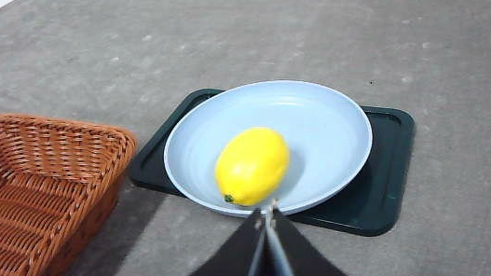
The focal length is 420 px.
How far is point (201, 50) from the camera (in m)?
0.623
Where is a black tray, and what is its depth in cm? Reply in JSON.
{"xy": [380, 186], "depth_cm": 37.1}
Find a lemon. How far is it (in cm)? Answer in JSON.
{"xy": [252, 165], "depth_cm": 34.3}
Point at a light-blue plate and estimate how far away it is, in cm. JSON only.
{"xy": [324, 125], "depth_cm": 43.2}
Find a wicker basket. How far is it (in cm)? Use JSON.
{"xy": [26, 195], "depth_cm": 41.7}
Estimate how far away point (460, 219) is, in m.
0.339
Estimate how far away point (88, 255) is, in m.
0.364
